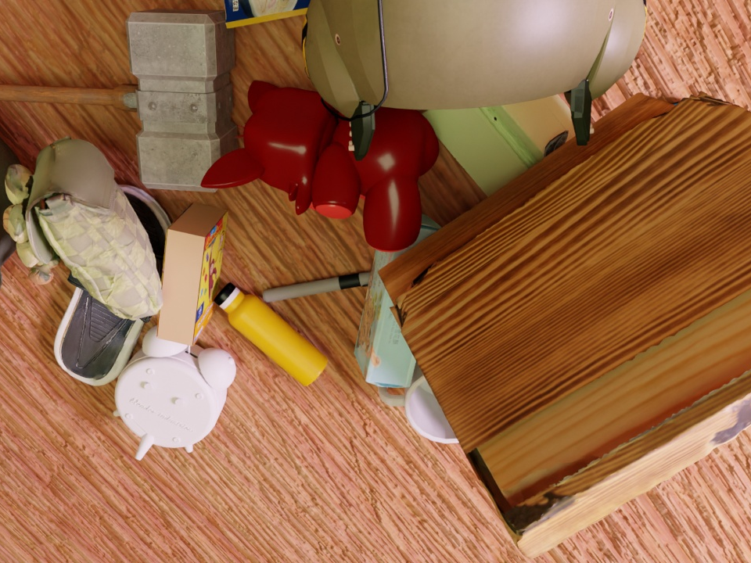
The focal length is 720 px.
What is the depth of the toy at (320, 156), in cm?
67.2
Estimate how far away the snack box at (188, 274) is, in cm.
77.3
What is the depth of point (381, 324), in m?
0.718
